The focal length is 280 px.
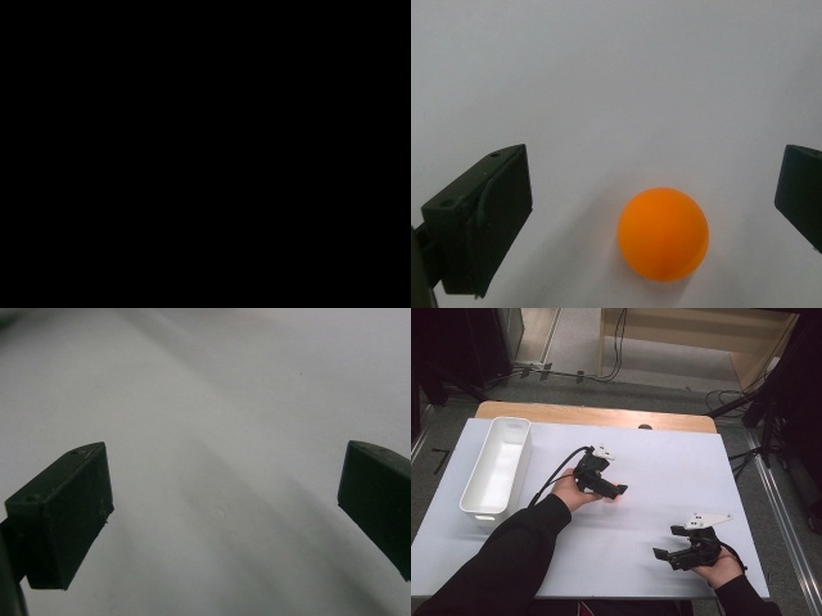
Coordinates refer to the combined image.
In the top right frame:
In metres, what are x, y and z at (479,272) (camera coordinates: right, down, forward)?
(-0.033, 0.029, 0.067)

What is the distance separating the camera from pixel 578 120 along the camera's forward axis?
0.561ft

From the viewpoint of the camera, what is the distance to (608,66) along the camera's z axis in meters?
0.195

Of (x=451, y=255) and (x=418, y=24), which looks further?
(x=418, y=24)

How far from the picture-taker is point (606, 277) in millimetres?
130

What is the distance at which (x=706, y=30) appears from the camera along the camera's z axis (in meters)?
0.224

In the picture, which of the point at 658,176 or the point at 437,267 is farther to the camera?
the point at 658,176

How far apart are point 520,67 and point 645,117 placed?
9.0 centimetres

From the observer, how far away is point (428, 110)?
0.165m

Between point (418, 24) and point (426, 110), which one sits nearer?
point (426, 110)

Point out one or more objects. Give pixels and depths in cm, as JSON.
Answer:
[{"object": "small round orange ball", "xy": [663, 234], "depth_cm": 10.9}]

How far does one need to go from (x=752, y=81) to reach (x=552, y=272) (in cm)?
18.3

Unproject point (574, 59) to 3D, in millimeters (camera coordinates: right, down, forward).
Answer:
(-29, -66, 194)

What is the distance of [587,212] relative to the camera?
14.4 centimetres

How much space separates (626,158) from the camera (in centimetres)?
16.1

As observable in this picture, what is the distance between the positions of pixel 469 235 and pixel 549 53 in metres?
0.159

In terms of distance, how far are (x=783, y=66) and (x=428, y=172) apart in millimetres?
251

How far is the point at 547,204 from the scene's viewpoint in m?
0.144
